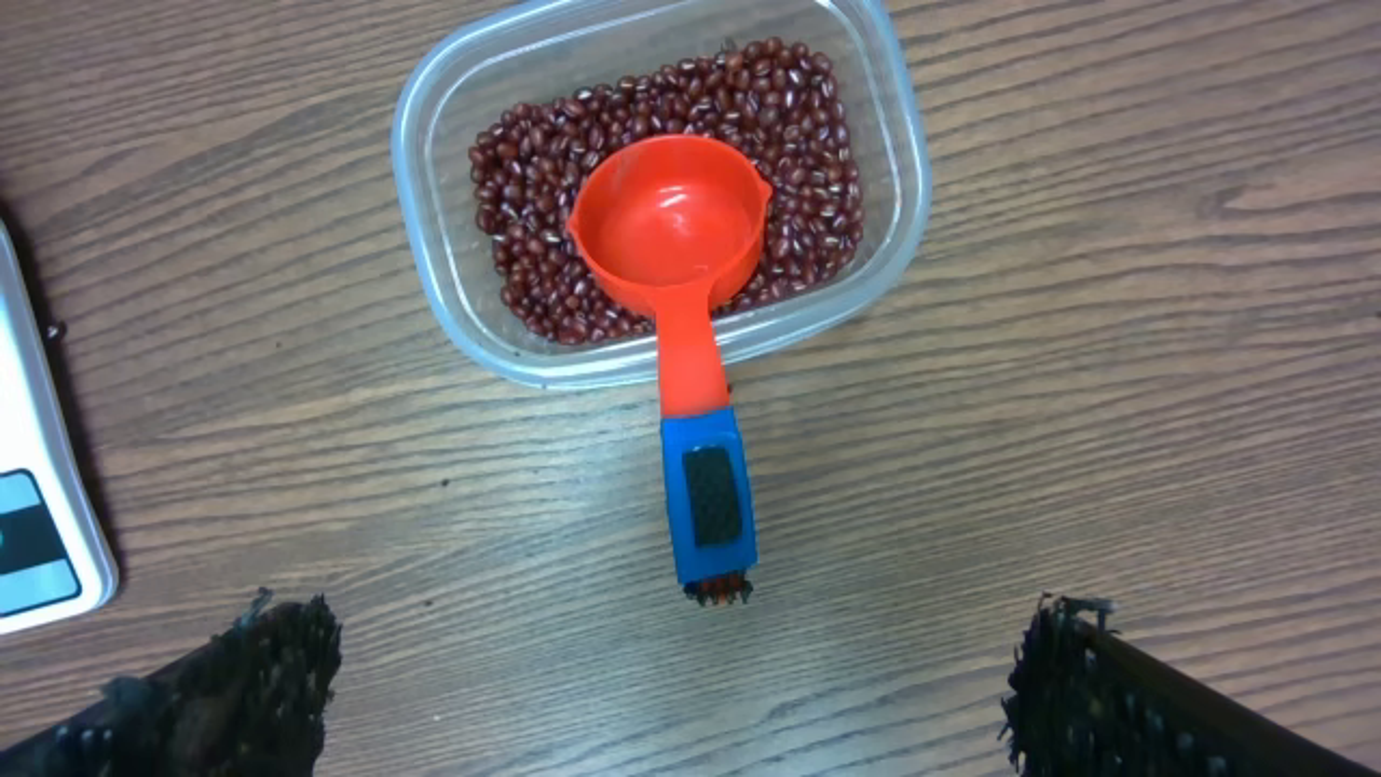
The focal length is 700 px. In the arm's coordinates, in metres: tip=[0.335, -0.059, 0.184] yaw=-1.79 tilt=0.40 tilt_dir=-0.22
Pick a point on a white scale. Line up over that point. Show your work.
White scale: pixel (59, 575)
Spot straight below the gripper: (686, 502)
Offset right in the image ≈ -0.251 m
Offset up in the image ≈ -0.049 m
Image right, in the arm's axes = (cos(yaw), sin(yaw)) = (cos(-1.79), sin(-1.79)) = (-0.217, -0.976)
Image up, in the arm's axes = (-sin(yaw), cos(yaw)) = (0.976, -0.217)
Move = offset right × image right + offset up × image up = -0.251 × (-0.217, -0.976) + (-0.049) × (0.976, -0.217) = (0.007, 0.256) m
Target = tip + move = (0.335, -0.059) + (0.007, 0.256) = (0.342, 0.197) m
Length of the move = √(0.007² + 0.256²) = 0.256 m
Already lined up (within 0.02 m)? 0.256 ≥ 0.02, so no
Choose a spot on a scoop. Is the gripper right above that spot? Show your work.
Scoop: pixel (670, 214)
Spot straight below the gripper: (686, 502)
Offset right in the image ≈ -0.006 m
Offset up in the image ≈ 0.091 m
Image right, in the arm's axes = (cos(yaw), sin(yaw)) = (cos(-1.79), sin(-1.79)) = (-0.217, -0.976)
Image up, in the arm's axes = (-sin(yaw), cos(yaw)) = (0.976, -0.217)
Move = offset right × image right + offset up × image up = -0.006 × (-0.217, -0.976) + 0.091 × (0.976, -0.217) = (0.090, -0.014) m
Target = tip + move = (0.335, -0.059) + (0.090, -0.014) = (0.425, -0.073) m
Length of the move = √(0.090² + (-0.014)²) = 0.091 m
Lined up (within 0.02 m)? 0.091 ≥ 0.02, so no
